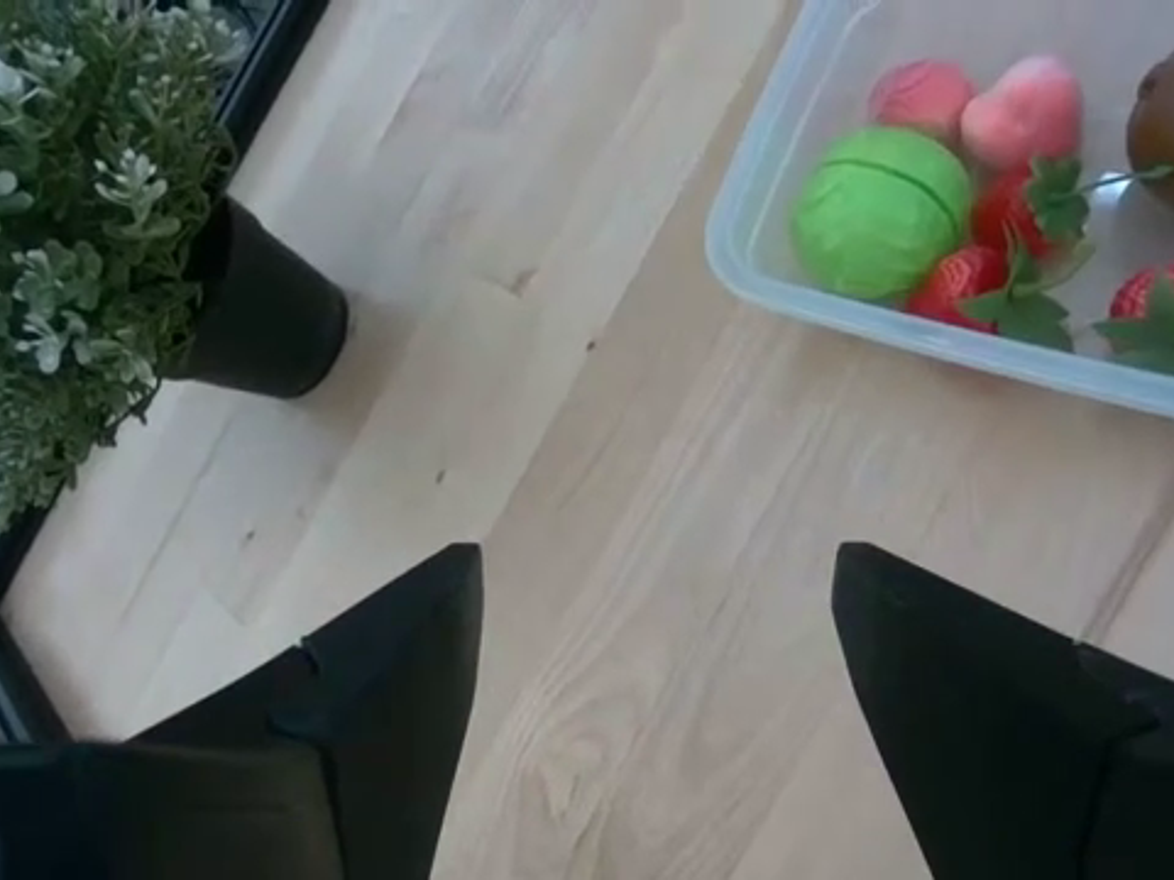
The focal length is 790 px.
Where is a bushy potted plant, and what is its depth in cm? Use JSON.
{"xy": [40, 272], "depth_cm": 23.0}
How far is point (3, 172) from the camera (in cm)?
22.7
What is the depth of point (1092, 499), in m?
0.215
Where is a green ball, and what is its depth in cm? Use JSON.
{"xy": [884, 206], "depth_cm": 22.3}
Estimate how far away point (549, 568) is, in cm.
29.6
